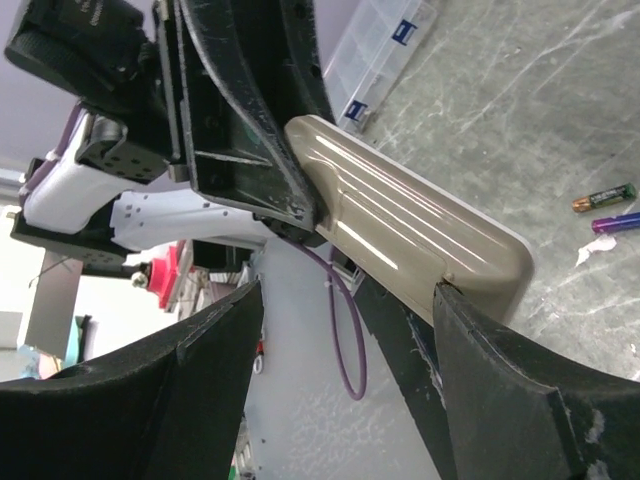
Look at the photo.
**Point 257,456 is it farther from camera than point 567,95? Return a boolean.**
true

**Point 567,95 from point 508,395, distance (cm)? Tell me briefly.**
Roughly 35.8 cm in a straight line.

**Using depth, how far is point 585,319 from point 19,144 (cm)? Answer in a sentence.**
It comes to 84.1 cm.

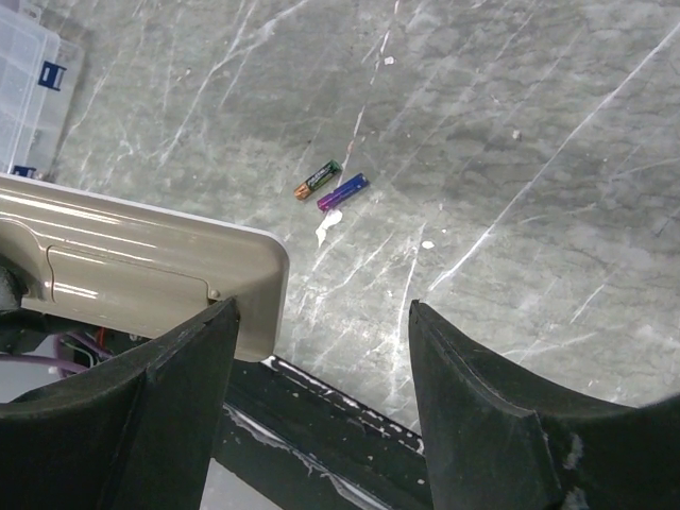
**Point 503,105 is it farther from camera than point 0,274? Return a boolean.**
true

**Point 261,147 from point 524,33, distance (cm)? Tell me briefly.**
Roughly 22.0 cm in a straight line.

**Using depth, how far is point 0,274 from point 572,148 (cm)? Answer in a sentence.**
It comes to 30.5 cm.

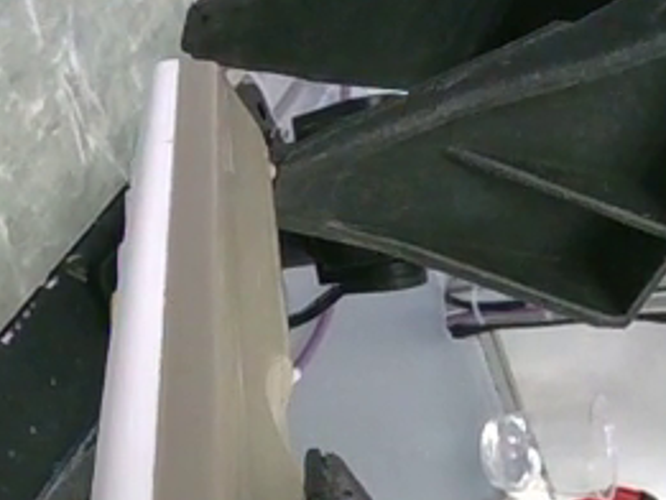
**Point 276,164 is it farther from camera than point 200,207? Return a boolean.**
true

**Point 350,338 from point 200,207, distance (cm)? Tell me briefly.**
Roughly 58.1 cm in a straight line.

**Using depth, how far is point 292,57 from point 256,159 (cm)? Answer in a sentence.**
It comes to 9.0 cm.

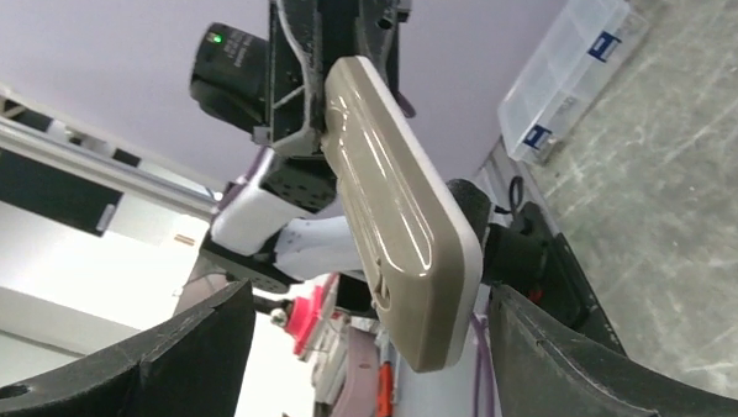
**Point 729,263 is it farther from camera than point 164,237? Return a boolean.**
false

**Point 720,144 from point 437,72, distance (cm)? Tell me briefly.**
Roughly 42.4 cm in a straight line.

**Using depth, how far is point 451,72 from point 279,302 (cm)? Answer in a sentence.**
It comes to 101.2 cm.

